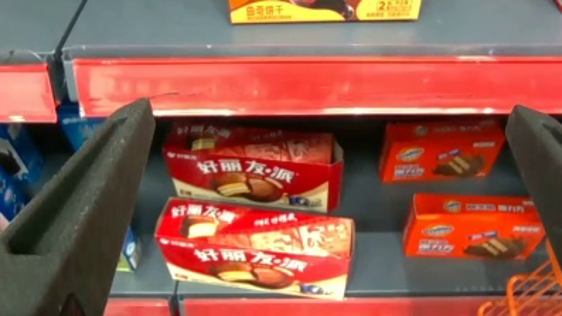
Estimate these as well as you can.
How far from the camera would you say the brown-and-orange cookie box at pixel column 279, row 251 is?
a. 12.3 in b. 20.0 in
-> b
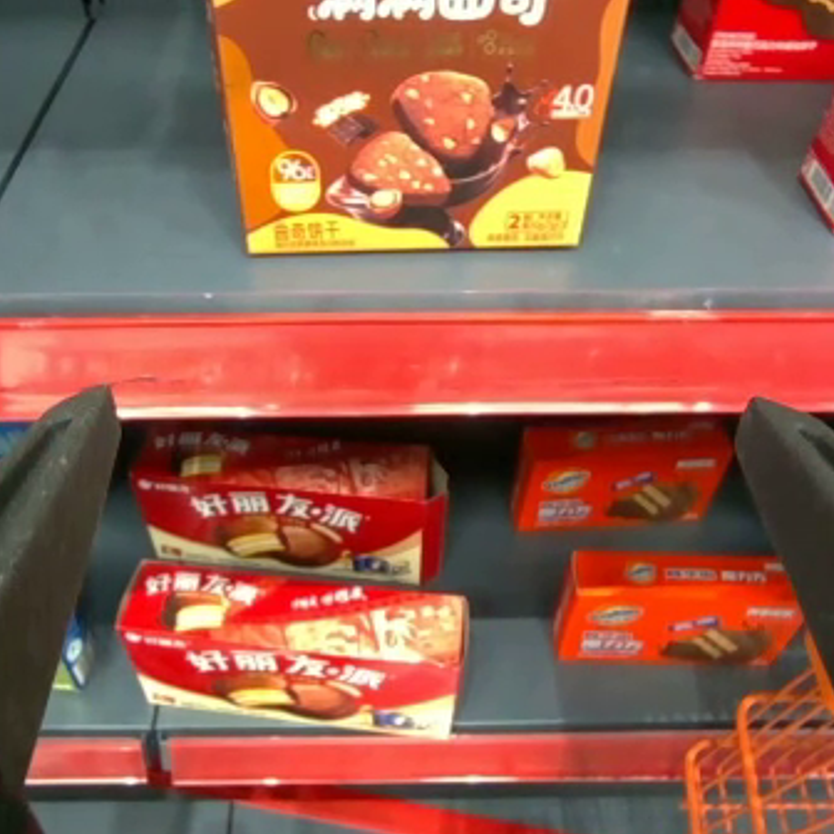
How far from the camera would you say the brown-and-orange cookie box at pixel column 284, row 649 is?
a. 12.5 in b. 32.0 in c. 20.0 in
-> c
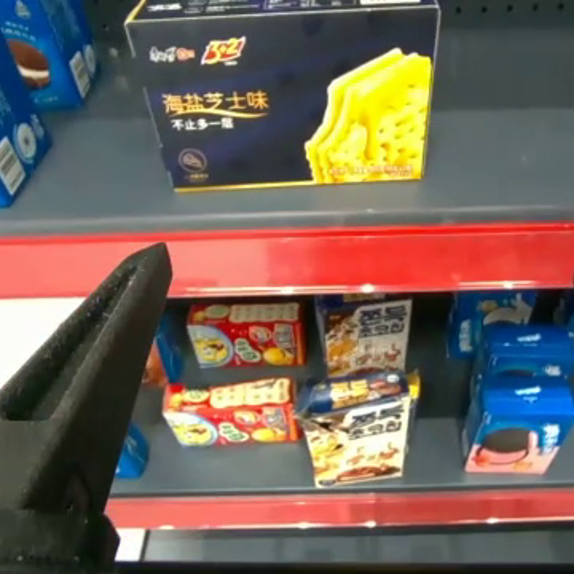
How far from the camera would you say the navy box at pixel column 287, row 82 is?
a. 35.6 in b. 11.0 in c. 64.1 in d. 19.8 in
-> b
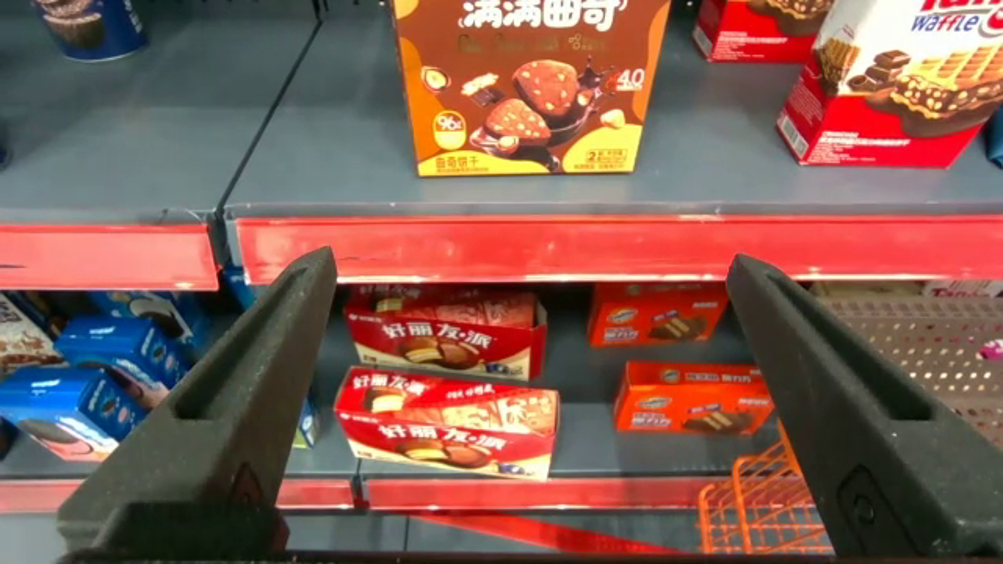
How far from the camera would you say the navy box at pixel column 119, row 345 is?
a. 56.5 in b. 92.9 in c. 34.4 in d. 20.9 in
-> d
